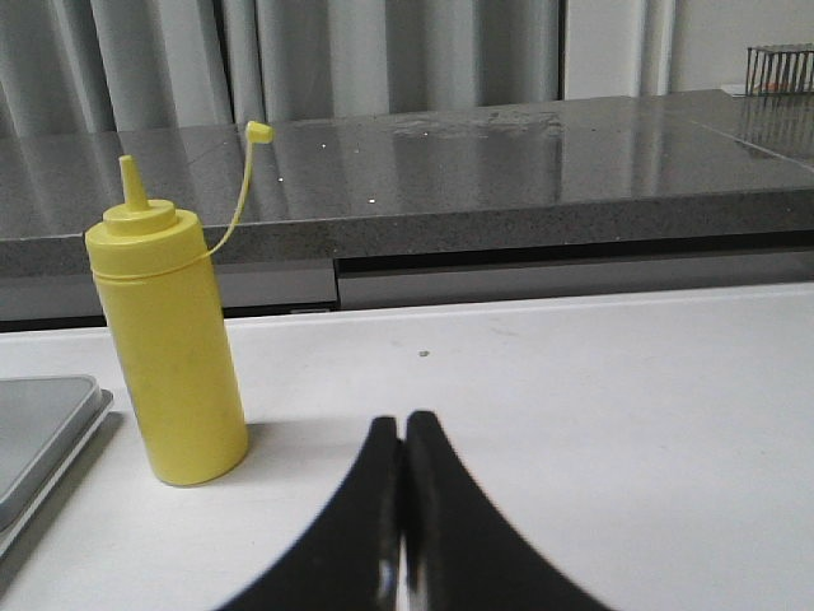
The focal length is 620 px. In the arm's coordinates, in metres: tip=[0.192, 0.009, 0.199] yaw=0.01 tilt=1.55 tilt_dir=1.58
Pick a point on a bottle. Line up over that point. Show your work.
Bottle: pixel (168, 350)
Where the gripper would land: below the picture
Gap right in the picture ≈ -0.146 m
Gap up in the picture ≈ 0.218 m
Picture right, in the arm's axes = (cos(yaw), sin(yaw)) = (cos(0.01), sin(0.01)) = (1.000, 0.010)
Picture up, in the arm's axes = (-sin(yaw), cos(yaw)) = (-0.010, 1.000)
Move = gap right × picture right + gap up × picture up = -0.146 × (1.000, 0.010) + 0.218 × (-0.010, 1.000) = (-0.148, 0.217) m
Goal = tip + move = (0.192, 0.009) + (-0.148, 0.217) = (0.044, 0.226) m
Length of the move = √((-0.148)² + 0.217²) = 0.263 m
Lined up before the move (within 0.02 m)? 0.263 ≥ 0.02, so no
